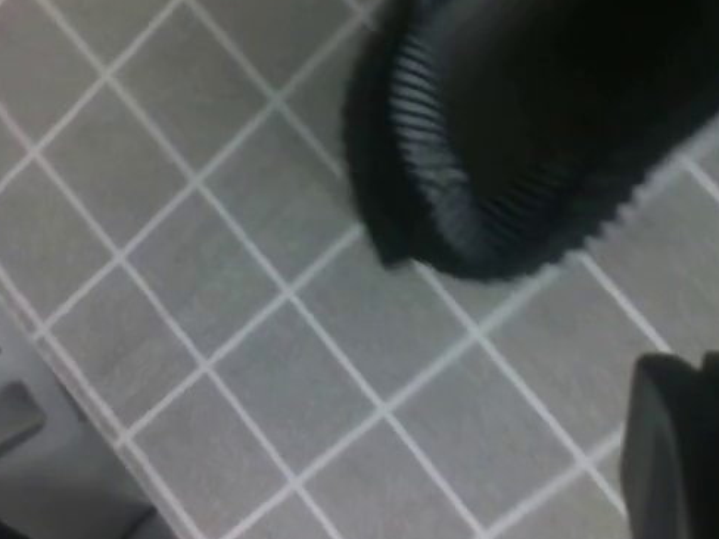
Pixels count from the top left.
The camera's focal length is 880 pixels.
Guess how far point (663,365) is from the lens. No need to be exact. Depth: 0.11 metres.
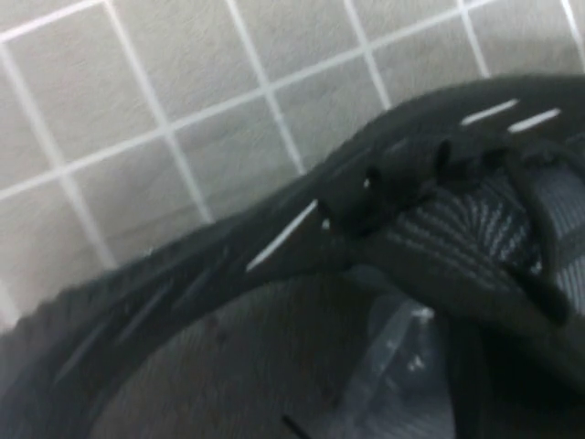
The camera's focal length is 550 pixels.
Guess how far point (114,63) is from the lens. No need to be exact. Depth: 0.19 metres.
